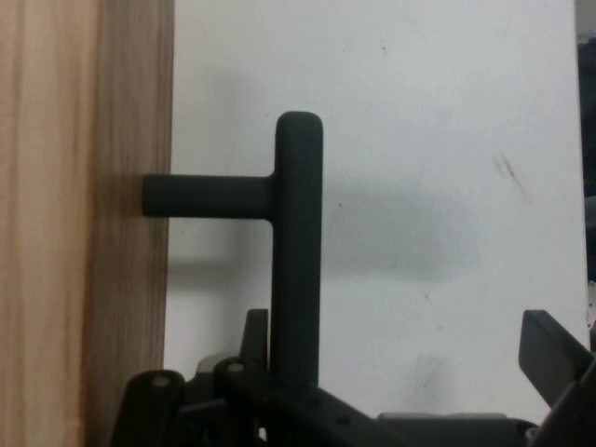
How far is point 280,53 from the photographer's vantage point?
0.259 meters

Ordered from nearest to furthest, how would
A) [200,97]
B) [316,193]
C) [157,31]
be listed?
1. [316,193]
2. [157,31]
3. [200,97]

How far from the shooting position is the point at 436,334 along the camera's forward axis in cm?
25.7

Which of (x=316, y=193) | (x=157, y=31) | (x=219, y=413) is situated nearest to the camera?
(x=219, y=413)

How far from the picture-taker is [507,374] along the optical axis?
25.8 centimetres

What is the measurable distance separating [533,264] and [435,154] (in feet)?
0.223

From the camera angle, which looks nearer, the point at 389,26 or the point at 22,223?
the point at 22,223

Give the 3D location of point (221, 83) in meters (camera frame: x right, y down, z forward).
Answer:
(-0.035, -0.063, 0.256)

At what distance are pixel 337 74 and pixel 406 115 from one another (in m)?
0.037

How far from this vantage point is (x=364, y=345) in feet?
0.833

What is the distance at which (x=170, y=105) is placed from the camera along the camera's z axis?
0.807 feet

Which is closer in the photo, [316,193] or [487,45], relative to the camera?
[316,193]

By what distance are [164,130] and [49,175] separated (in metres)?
0.101

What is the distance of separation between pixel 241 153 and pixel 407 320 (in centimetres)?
10.7

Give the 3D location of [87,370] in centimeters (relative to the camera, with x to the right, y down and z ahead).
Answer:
(-4.9, 3.4, 13.2)

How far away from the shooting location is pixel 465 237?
26.0 centimetres

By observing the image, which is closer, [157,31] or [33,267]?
[33,267]

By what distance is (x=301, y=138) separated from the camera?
175 millimetres

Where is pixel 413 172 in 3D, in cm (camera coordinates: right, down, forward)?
(5.3, -2.3, 26.0)

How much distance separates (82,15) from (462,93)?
183mm

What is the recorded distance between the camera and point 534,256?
262mm

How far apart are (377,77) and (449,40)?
3.9cm

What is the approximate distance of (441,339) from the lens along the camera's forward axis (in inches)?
10.10
